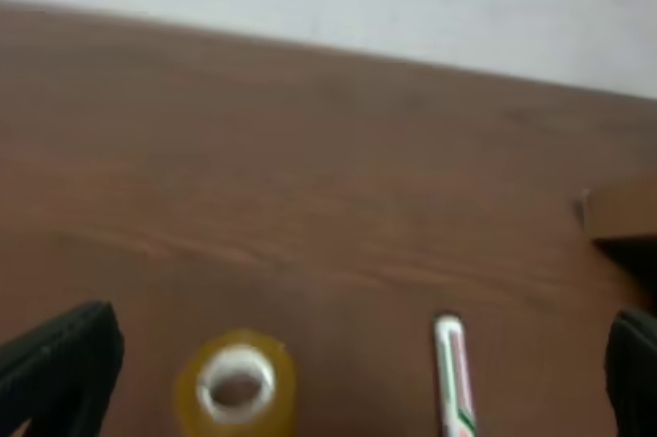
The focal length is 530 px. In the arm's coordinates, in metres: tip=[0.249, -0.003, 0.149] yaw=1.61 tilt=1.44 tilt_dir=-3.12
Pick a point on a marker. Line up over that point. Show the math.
Marker: pixel (449, 334)
Going straight down, the gripper lands: below the picture
Error right in the picture ≈ 0.070 m
Error up in the picture ≈ 0.116 m
Picture right, in the arm's axes = (cos(yaw), sin(yaw)) = (cos(1.61), sin(1.61)) = (-0.039, 0.999)
Picture up, in the arm's axes = (-sin(yaw), cos(yaw)) = (-0.999, -0.039)
Move = error right · picture right + error up · picture up = 0.070 · (-0.039, 0.999) + 0.116 · (-0.999, -0.039) = (-0.119, 0.065) m
Goal = tip + move = (0.249, -0.003) + (-0.119, 0.065) = (0.130, 0.062) m
Distance to move = √((-0.119)² + 0.065²) = 0.136 m
Already lined up (within 0.02 m)? 0.136 ≥ 0.02, so no
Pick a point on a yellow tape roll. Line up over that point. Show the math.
Yellow tape roll: pixel (234, 381)
Going straight down, the gripper lands: below the picture
Error right in the picture ≈ -0.038 m
Error up in the picture ≈ 0.088 m
Picture right, in the arm's axes = (cos(yaw), sin(yaw)) = (cos(1.61), sin(1.61)) = (-0.039, 0.999)
Picture up, in the arm's axes = (-sin(yaw), cos(yaw)) = (-0.999, -0.039)
Move = error right · picture right + error up · picture up = -0.038 · (-0.039, 0.999) + 0.088 · (-0.999, -0.039) = (-0.086, -0.041) m
Goal = tip + move = (0.249, -0.003) + (-0.086, -0.041) = (0.163, -0.044) m
Distance to move = √((-0.086)² + (-0.041)²) = 0.095 m
Already lined up (within 0.02 m)? 0.095 ≥ 0.02, so no
